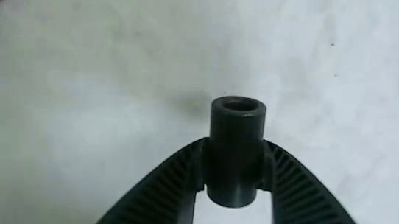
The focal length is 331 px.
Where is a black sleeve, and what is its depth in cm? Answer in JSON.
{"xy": [237, 144], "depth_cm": 11.4}
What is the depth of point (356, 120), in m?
0.14
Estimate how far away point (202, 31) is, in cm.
13.3
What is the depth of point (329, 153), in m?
0.15
